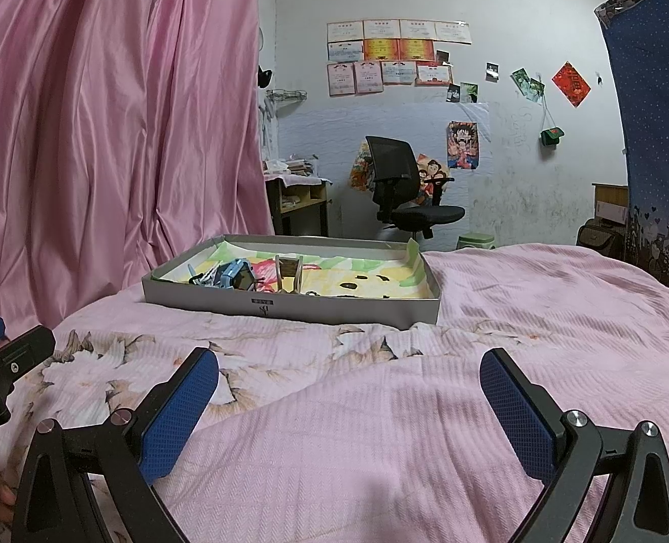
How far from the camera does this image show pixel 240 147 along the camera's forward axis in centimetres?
113.7

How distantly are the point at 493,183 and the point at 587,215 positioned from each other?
0.952m

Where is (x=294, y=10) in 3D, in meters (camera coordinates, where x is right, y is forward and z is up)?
(-0.358, 1.911, 2.180)

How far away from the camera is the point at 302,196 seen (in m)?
1.672

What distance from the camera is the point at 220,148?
1.130m

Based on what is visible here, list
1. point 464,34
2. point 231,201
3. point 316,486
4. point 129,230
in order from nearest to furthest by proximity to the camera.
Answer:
point 316,486 → point 129,230 → point 231,201 → point 464,34

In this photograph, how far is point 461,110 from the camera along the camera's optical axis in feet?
6.426

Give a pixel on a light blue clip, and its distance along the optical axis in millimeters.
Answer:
(235, 275), 338 millimeters

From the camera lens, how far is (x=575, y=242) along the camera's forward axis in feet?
6.642

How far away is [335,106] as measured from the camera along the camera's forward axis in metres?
2.101

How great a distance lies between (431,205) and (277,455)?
2.013 meters

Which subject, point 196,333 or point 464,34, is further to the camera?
point 464,34

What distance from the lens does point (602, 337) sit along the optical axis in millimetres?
241

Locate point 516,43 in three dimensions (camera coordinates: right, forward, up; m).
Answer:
(1.471, 1.693, 1.856)

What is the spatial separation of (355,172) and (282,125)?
2.245 feet

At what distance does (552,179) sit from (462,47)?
1.267 meters

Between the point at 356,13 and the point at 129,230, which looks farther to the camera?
the point at 356,13

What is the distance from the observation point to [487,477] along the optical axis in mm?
104

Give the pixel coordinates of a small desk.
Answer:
(298, 196)

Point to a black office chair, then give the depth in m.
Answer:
[405, 194], 1.979 m

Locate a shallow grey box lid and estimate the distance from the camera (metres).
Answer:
[293, 308], 0.306 metres
